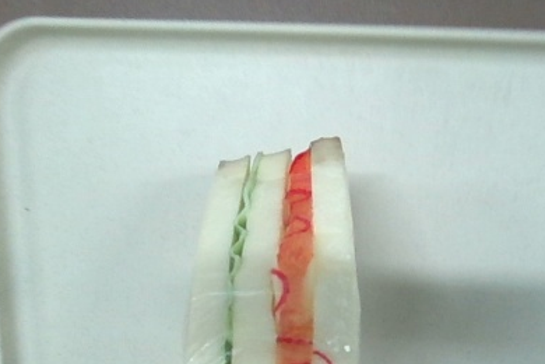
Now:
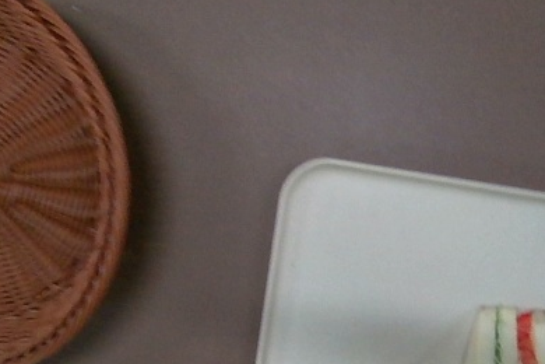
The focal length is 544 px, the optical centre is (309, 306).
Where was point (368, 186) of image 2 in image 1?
[113, 61]
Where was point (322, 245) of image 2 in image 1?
[61, 169]
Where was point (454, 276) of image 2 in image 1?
hidden
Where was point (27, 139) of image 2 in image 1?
out of view
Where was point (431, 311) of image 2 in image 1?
hidden
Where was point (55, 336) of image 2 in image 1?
out of view
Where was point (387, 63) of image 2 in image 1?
out of view
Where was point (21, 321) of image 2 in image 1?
out of view
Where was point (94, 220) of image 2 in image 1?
out of view
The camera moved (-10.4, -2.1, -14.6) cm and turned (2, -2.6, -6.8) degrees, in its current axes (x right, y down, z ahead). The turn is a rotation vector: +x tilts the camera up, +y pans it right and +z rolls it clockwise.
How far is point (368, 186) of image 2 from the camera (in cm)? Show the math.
Same point in image 1: (113, 61)
Lens distortion: small
With the camera's turn undone = (113, 61) rotated by (-2, 2.6, 6.8) degrees = (171, 67)
Parallax in x = 171 - 368 = -197 px
Pixels from centre = 171 - 309 = -138 px
Depth = (focal length * move right - pixels from centre * move ahead) / parallax = (544 * (-10.4) - (-138) * (-14.6)) / (-197) = (-5657.6 - 2014.8) / (-197) = -7672.4 / (-197) = 38.9 cm
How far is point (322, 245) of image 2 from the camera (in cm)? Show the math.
Same point in image 1: (61, 169)
Lens distortion: small
With the camera's turn undone = (61, 169) rotated by (-2, 2.6, 6.8) degrees = (108, 165)
Parallax in x = 108 - 322 = -214 px
Pixels from centre = 108 - 309 = -201 px
Depth = (focal length * move right - pixels from centre * move ahead) / parallax = (544 * (-10.4) - (-201) * (-14.6)) / (-214) = (-5657.6 - 2934.6) / (-214) = -8592.2 / (-214) = 40.2 cm
